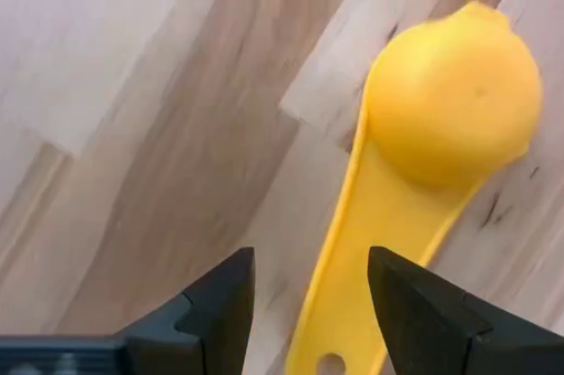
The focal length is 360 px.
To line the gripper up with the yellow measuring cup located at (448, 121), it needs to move 0.035 m right.
